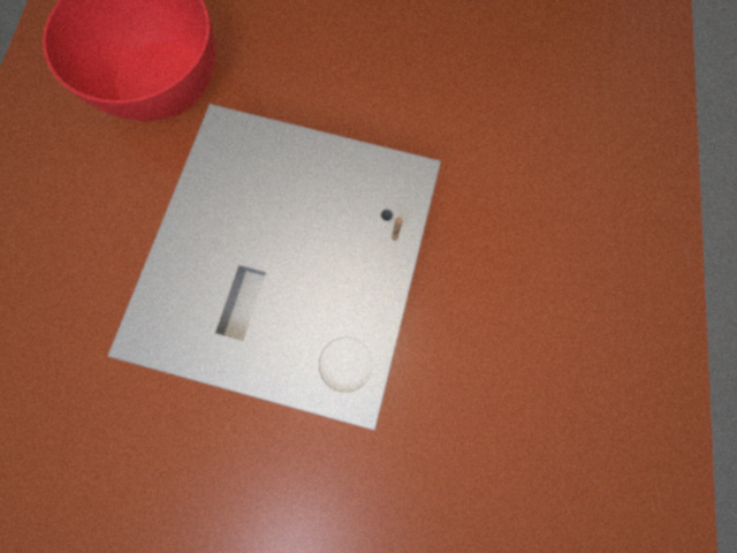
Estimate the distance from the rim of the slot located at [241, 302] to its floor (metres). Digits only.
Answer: 0.02
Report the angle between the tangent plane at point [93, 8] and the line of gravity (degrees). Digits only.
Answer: 14
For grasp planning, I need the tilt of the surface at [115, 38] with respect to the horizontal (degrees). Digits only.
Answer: 55
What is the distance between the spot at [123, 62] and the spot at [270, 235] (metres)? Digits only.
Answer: 0.26
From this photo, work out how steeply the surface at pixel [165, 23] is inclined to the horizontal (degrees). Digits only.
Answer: 55
